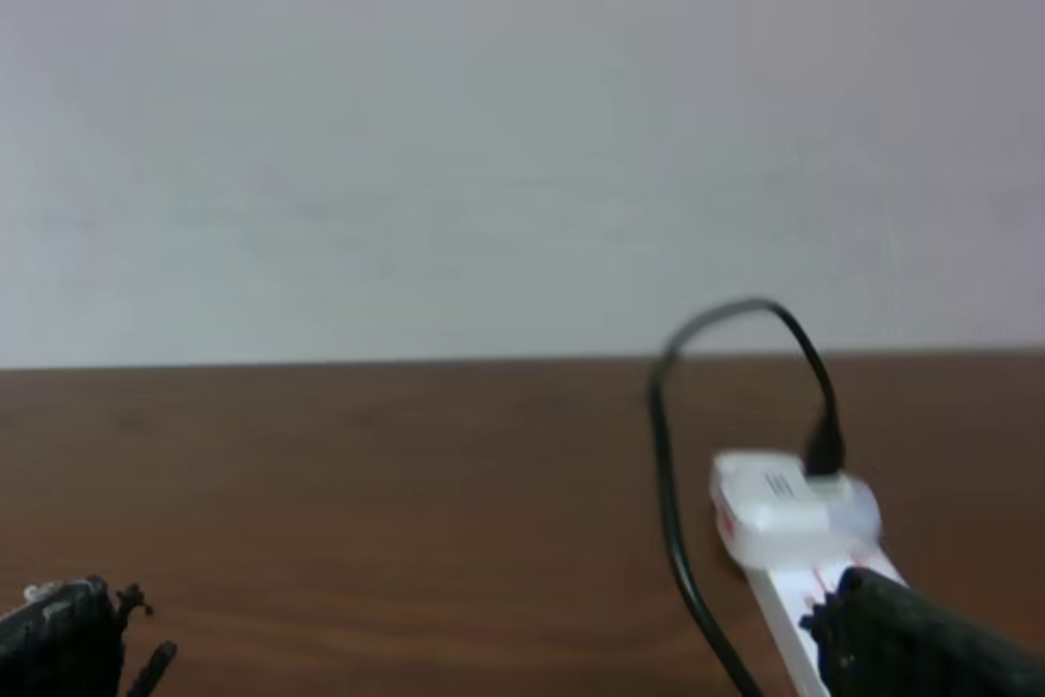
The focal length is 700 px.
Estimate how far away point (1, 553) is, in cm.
44.2
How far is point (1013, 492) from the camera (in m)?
0.42
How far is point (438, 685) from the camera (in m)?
0.33
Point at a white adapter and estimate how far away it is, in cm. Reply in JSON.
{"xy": [795, 520], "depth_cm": 33.1}
